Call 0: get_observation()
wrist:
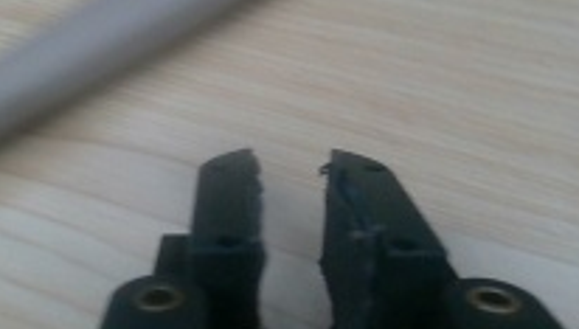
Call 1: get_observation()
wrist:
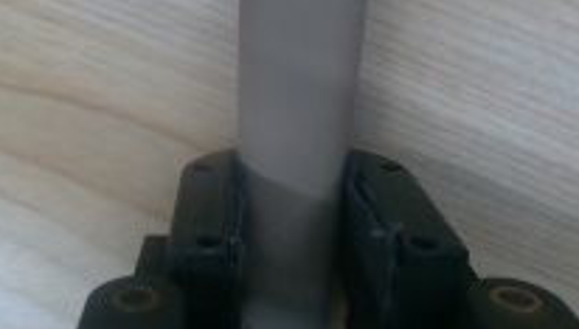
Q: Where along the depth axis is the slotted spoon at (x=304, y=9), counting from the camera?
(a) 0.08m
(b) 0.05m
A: (a)
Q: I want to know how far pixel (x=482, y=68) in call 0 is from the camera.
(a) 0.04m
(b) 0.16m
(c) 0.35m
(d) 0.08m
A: (b)
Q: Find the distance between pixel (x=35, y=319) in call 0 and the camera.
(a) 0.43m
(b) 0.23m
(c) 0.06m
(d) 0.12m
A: (d)
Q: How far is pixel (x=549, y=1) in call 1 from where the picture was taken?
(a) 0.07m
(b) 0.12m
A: (b)
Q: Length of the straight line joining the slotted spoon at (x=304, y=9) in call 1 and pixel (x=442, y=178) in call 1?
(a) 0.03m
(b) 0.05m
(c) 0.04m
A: (b)
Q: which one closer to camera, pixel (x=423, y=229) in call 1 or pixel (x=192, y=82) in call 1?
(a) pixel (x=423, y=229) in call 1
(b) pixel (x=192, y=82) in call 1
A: (a)
